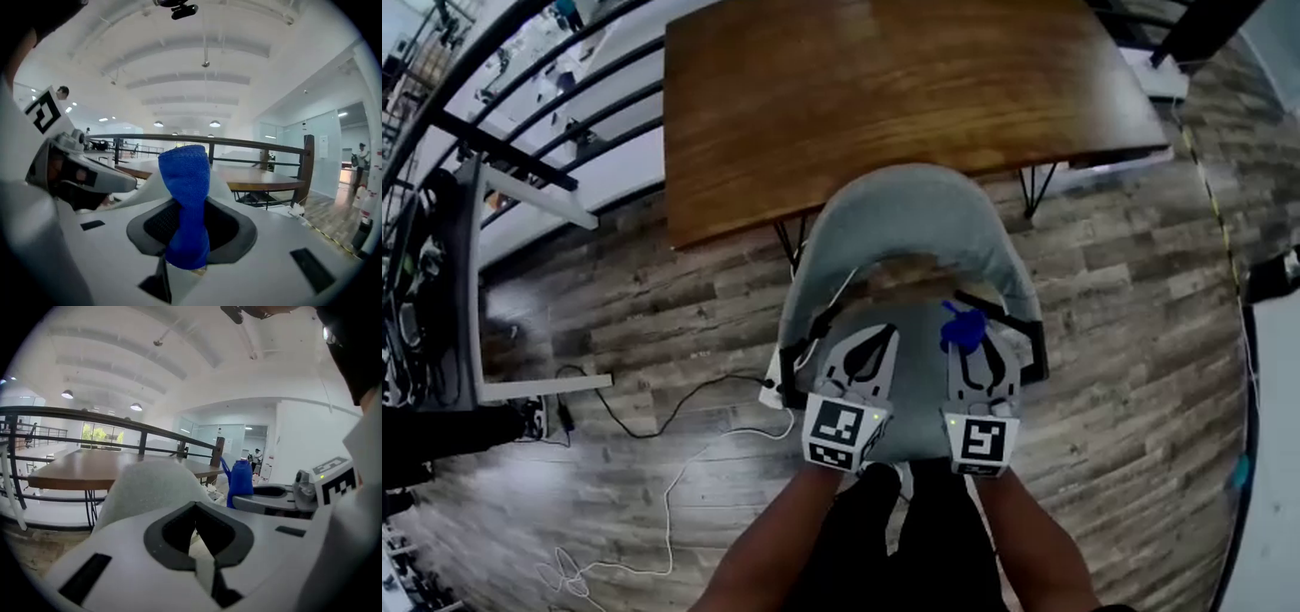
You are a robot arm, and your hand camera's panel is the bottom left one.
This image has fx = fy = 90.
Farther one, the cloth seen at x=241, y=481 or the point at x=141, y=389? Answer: the point at x=141, y=389
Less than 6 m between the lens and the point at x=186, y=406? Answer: yes
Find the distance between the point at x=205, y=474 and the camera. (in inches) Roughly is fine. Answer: 20 in
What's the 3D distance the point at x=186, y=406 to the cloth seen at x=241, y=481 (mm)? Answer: 3257 mm
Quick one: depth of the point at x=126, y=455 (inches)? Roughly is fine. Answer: 22 in
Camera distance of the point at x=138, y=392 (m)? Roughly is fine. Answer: 3.68 m
